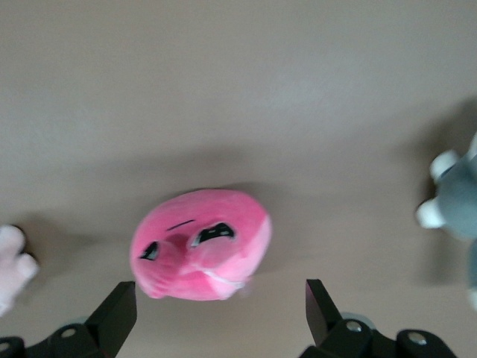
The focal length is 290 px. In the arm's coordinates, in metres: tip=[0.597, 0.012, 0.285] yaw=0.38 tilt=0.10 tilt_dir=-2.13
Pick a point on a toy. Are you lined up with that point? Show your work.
Toy: at (202, 243)
Going straight down, the gripper lands at: (244, 194)
Offset right in the picture ≈ -0.033 m
Offset up in the picture ≈ -0.021 m
Picture right, in the arm's axes = (cos(yaw), sin(yaw)) = (cos(0.38), sin(0.38)) = (0.929, 0.371)
Picture up, in the arm's axes = (-sin(yaw), cos(yaw)) = (-0.371, 0.929)
Move = offset right · picture right + offset up · picture up = -0.033 · (0.929, 0.371) + (-0.021) · (-0.371, 0.929) = (-0.023, -0.032) m
Goal = tip + move = (0.597, 0.012) + (-0.023, -0.032) = (0.574, -0.020) m
Distance to move = √((-0.023)² + (-0.032)²) = 0.039 m
Lined up (within 0.02 m)? 0.039 ≥ 0.02, so no
